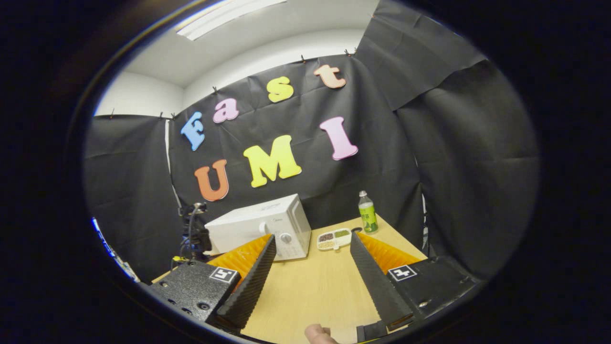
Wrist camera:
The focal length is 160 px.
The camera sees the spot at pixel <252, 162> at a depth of 0.932 metres.
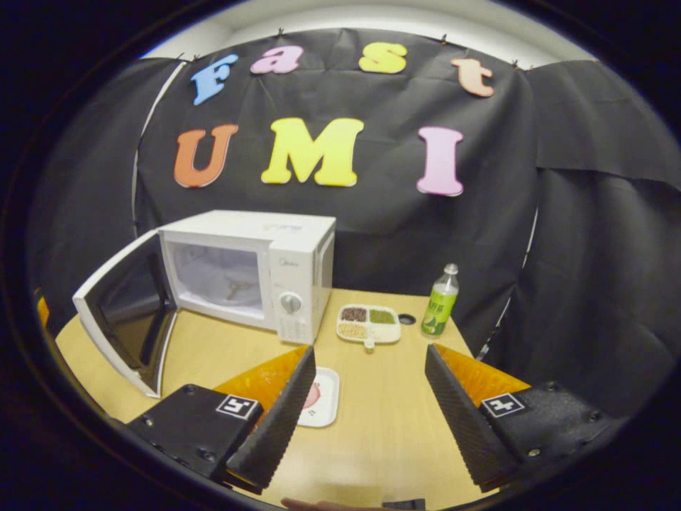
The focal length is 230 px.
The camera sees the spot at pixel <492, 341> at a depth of 0.830 metres.
